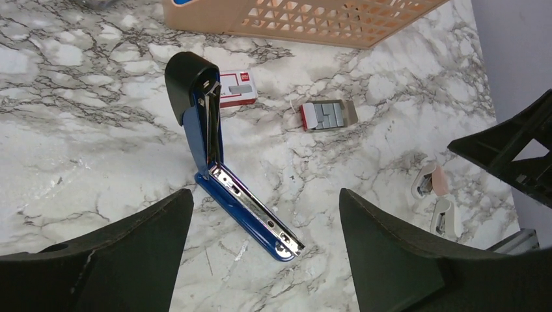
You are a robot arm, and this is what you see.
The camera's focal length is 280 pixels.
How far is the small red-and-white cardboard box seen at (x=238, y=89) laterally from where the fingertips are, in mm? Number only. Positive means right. -37
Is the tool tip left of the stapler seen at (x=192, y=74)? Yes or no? No
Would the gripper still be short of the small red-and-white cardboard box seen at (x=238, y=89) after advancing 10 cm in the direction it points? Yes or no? Yes
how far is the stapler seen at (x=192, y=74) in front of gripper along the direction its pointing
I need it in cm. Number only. 6.2
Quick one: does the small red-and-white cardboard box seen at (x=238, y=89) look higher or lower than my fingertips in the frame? Higher
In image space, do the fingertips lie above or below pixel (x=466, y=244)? Above
